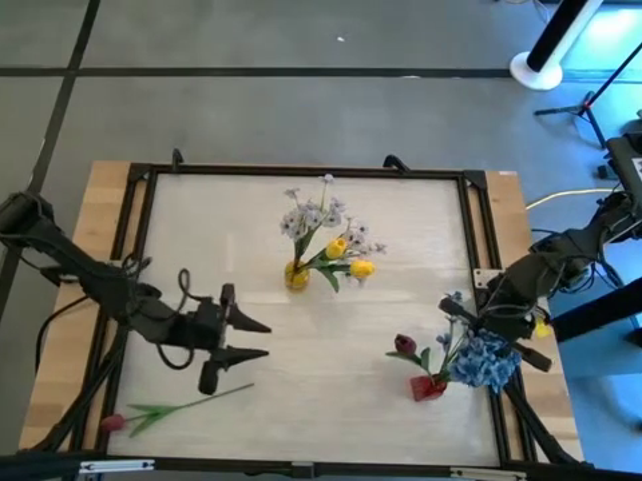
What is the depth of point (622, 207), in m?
0.71
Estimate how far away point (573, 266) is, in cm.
64.4
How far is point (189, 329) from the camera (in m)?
0.70
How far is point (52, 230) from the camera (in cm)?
68.4
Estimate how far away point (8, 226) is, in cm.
70.2
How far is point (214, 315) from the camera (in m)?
0.67
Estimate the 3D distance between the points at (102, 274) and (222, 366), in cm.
25.3
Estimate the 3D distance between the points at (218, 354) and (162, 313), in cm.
11.8
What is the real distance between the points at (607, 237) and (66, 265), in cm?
87.5
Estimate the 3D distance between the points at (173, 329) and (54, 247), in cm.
23.1
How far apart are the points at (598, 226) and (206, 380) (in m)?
0.67
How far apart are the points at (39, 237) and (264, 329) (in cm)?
39.1
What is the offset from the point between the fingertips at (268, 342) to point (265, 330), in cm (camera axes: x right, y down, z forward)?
-0.5, -1.9, 1.0
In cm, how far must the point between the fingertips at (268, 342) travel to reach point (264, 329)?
2.4
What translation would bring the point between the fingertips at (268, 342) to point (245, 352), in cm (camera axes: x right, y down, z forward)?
-3.6, 1.0, -2.4
